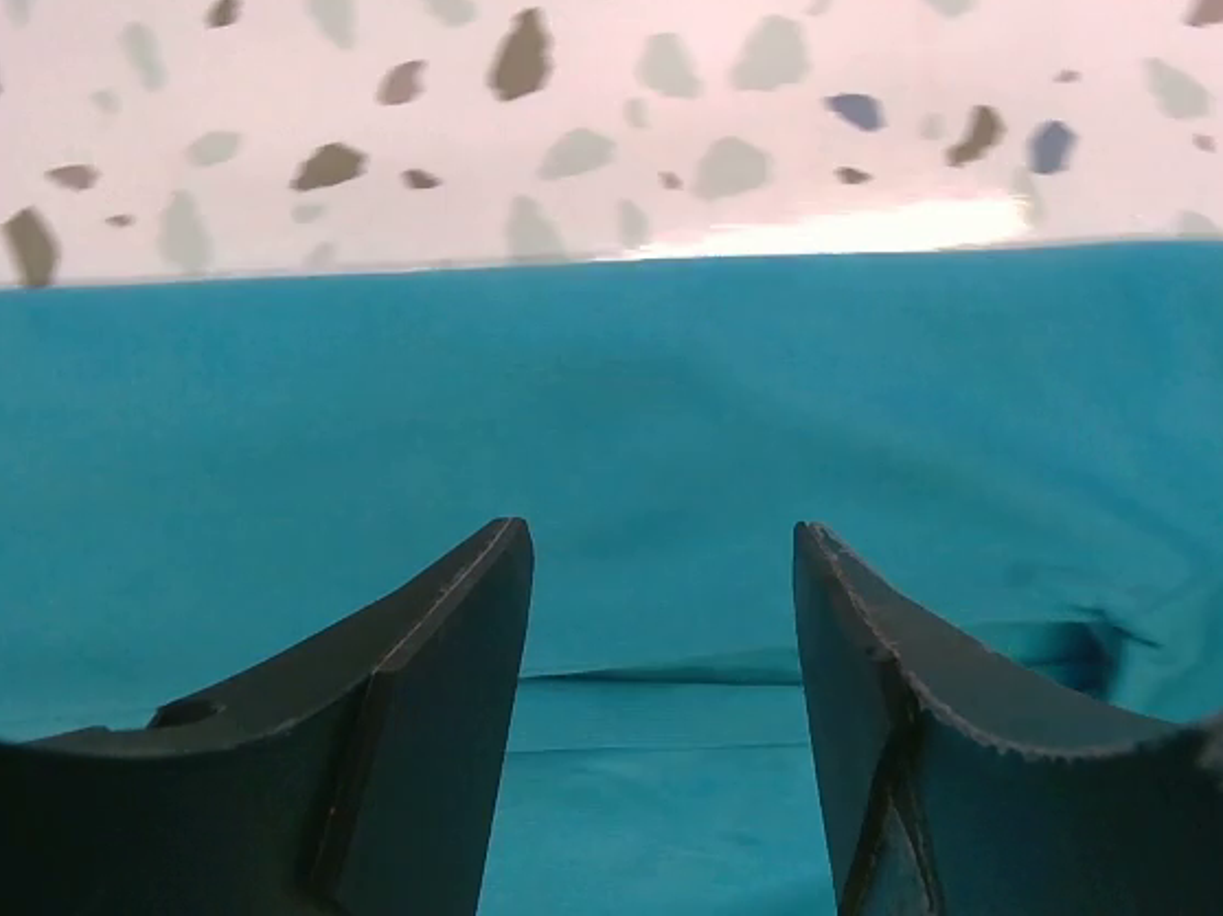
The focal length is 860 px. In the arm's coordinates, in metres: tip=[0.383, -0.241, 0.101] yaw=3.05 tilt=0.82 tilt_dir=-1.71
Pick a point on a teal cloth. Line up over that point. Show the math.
Teal cloth: at (1134, 439)
Where the gripper would land: (653, 480)
Offset right in the picture: about 0.137 m
Offset up in the picture: about 0.012 m
Picture right, in the arm's axes = (cos(yaw), sin(yaw)) = (cos(3.05), sin(3.05)) = (-0.996, 0.091)
Picture up, in the arm's axes = (-sin(yaw), cos(yaw)) = (-0.091, -0.996)
Move = offset right * picture right + offset up * picture up = 0.137 * (-0.996, 0.091) + 0.012 * (-0.091, -0.996) = (-0.138, 0.001) m
New position = tip + move = (0.383, -0.241) + (-0.138, 0.001) = (0.245, -0.240) m
Distance to move = sqrt((-0.138)^2 + 0.001^2) = 0.138 m
Lined up to begin with (within 0.02 m)? 0.138 >= 0.02, so no
